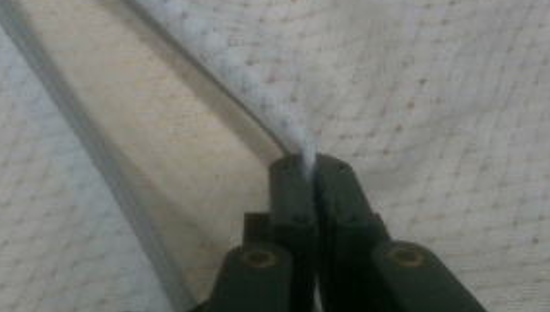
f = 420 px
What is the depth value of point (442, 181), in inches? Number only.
5.3
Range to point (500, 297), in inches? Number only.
5.0
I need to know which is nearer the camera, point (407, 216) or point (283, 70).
point (283, 70)
